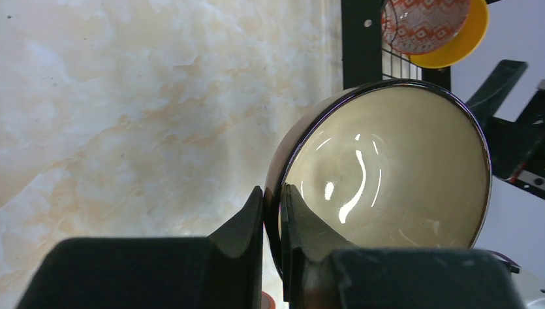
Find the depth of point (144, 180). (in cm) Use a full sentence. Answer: Point (144, 180) lies at roughly 20.7 cm from the camera.
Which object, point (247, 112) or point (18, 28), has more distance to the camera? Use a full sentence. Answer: Checking point (247, 112) against point (18, 28), the farther from the camera turns out to be point (247, 112).
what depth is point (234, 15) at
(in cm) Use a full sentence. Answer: The distance from the camera to point (234, 15) comes out to 26.2 cm.
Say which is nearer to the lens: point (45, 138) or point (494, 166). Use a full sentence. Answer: Out of point (45, 138) and point (494, 166), closest to the camera is point (45, 138).
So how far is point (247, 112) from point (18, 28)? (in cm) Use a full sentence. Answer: The estimated distance from point (18, 28) to point (247, 112) is 16.6 cm.
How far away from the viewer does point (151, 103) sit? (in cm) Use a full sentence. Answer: From where the picture was taken, point (151, 103) is about 21.1 cm away.
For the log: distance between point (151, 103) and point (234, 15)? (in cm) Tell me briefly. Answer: Straight-line distance, point (151, 103) to point (234, 15): 11.9 cm.
